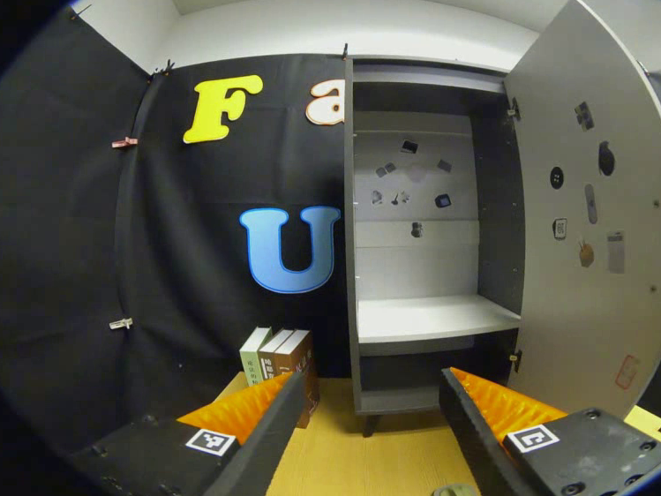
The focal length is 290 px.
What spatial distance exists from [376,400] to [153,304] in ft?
2.73

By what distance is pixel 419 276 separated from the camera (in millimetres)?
774

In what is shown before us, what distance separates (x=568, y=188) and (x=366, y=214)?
0.54 m

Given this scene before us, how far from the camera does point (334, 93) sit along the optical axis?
36.03 inches

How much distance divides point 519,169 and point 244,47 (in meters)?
1.23

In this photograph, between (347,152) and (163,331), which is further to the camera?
(163,331)

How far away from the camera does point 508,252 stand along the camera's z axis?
56.7 centimetres

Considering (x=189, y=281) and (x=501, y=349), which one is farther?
(x=189, y=281)

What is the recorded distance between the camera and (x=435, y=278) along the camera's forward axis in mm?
768

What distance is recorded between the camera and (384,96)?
592 mm

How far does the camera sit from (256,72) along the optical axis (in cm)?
89.2

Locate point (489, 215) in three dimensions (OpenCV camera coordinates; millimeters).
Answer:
(426, -98, 670)

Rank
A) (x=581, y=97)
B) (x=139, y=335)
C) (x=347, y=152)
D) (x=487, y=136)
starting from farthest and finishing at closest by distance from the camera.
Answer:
(x=139, y=335)
(x=487, y=136)
(x=347, y=152)
(x=581, y=97)

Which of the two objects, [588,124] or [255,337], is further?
[255,337]

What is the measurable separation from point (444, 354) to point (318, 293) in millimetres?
463

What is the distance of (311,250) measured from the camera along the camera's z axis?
0.93 meters

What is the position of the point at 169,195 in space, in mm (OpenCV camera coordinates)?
(-574, -202, 871)

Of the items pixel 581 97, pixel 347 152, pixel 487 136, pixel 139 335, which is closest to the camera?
pixel 581 97

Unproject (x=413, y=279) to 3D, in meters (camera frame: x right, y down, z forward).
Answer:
(0.235, 0.103, 0.776)

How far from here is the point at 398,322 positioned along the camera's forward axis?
0.56 metres

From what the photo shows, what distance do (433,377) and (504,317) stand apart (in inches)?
9.67

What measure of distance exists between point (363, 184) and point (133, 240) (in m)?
0.83

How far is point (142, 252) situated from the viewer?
2.865 ft
